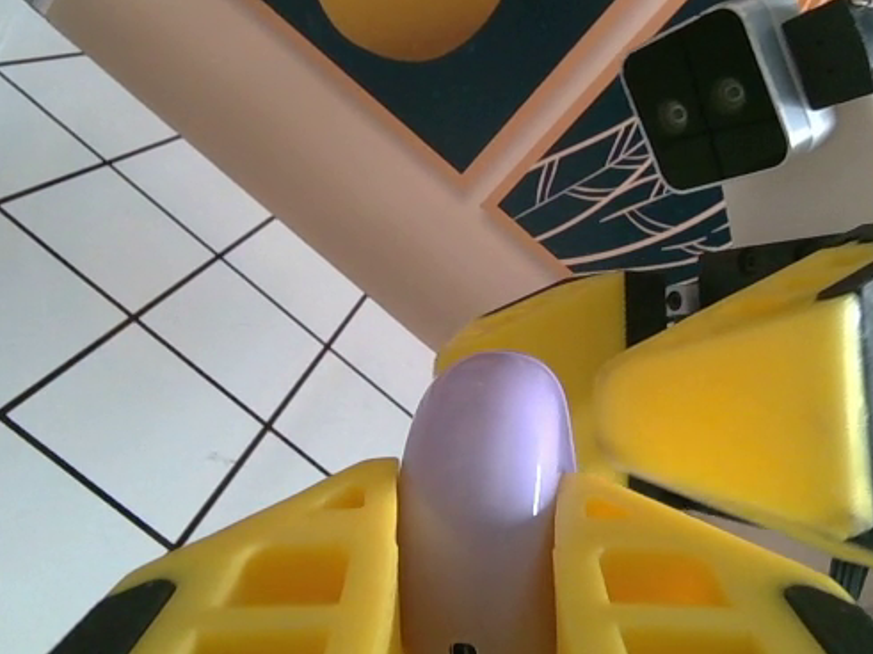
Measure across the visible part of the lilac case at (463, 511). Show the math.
Physical size ≈ 1.8 cm
Edge pixels: (400, 511), (553, 511)
Size in pixels = 553 - 400 = 153 px
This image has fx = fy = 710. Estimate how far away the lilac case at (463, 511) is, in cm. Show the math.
Distance from the camera = focal length * physical size / size in pixels = 710 * 1.8 / 153 = 8.4 cm
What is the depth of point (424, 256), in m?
0.66
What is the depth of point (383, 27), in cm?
59.5
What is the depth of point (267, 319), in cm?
48.7
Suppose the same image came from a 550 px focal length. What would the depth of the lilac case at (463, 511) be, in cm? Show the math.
Distance from the camera = focal length * physical size / size in pixels = 550 * 1.8 / 153 = 6.5 cm
